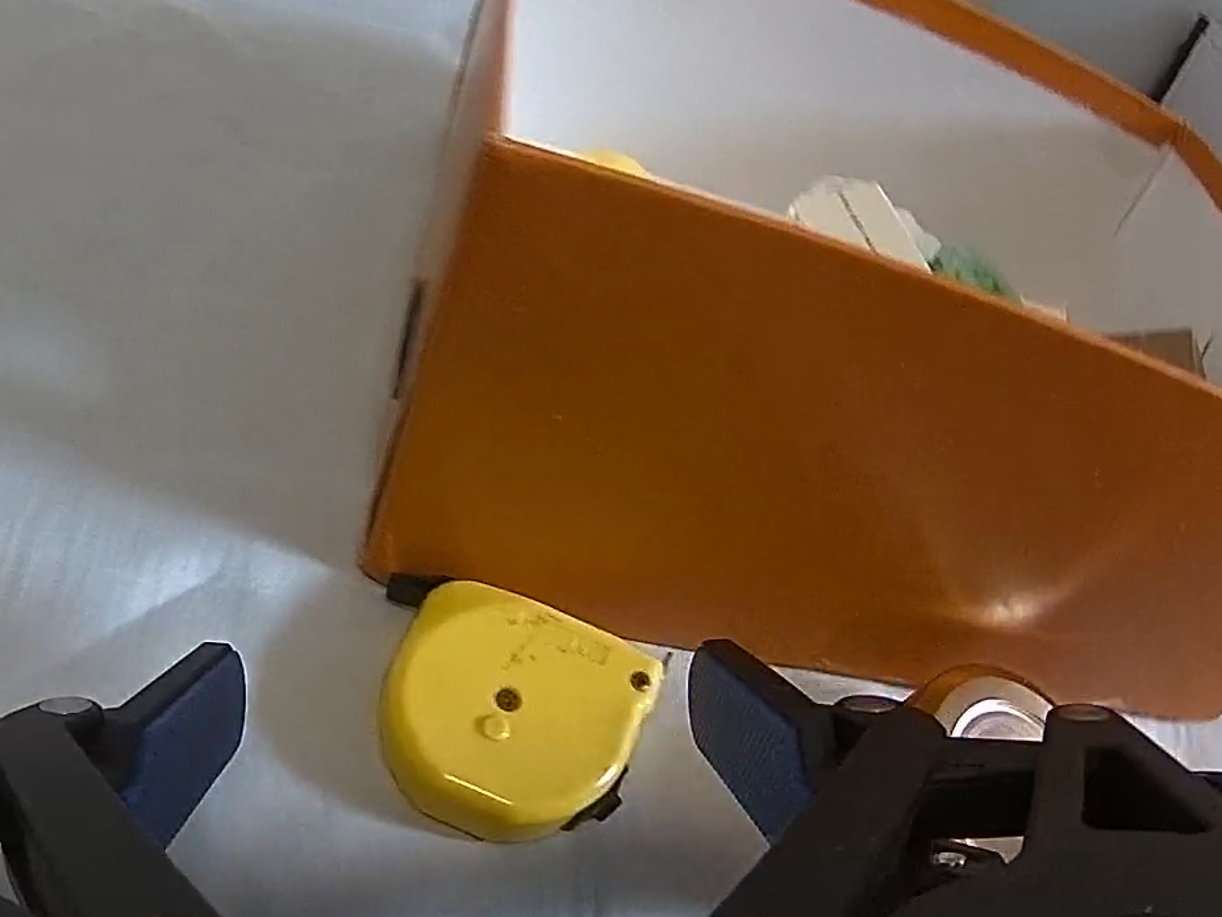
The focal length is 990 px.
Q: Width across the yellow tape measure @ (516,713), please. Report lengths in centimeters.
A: 5.0 cm
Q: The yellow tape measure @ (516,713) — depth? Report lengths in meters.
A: 0.185 m
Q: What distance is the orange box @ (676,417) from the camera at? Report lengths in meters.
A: 0.171 m
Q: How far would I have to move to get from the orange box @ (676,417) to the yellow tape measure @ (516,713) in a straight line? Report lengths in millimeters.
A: 65 mm
